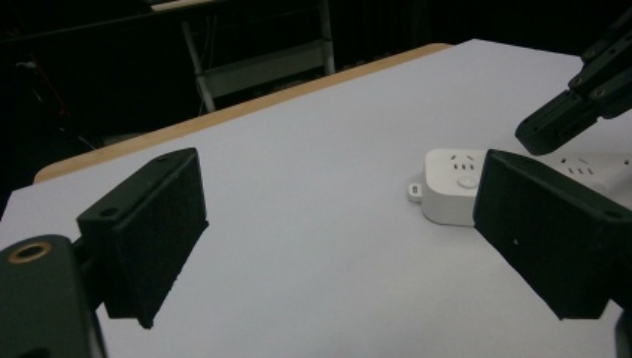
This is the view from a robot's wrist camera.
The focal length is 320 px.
Input: Which is the far one, the strip located at (450, 191) or pixel (552, 58)?
Output: pixel (552, 58)
Input: Find the real distance, not the image one, between the strip located at (450, 191) and pixel (410, 206). Give it in inches.
Output: 1.8
Input: Checking: how far is pixel (565, 72) from my camera right now (inches)?
Output: 19.7
Input: how far behind pixel (172, 245), depth-wise, is pixel (46, 129) (inches)?
Output: 51.9
Input: Camera distance of pixel (410, 206) (inches)?
Output: 11.2
Input: camera to pixel (589, 270) distance pls
Give it in inches.
Output: 2.6
Input: Report the depth value at pixel (212, 322). Give it in inches.
Output: 8.4
